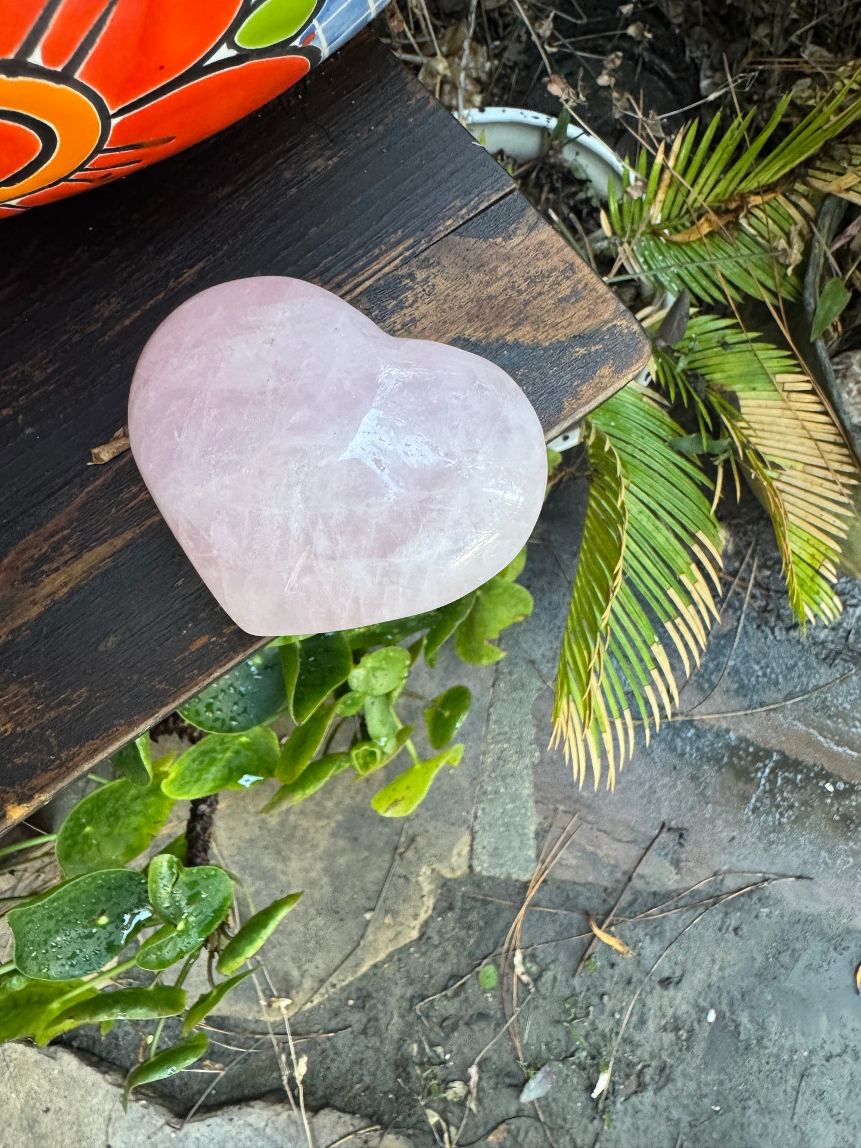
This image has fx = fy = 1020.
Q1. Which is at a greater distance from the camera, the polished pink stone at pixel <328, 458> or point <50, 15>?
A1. Looks like the polished pink stone at pixel <328, 458>.

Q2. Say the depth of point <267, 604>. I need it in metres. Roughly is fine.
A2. It's roughly 0.28 m from the lens.

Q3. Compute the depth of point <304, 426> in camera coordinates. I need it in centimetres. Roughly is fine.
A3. Its depth is about 27 cm.

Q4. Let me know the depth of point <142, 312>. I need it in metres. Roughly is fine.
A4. Depth: 0.30 m.

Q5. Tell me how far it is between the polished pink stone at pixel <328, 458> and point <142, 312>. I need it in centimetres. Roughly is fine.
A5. Estimated: 8 cm.

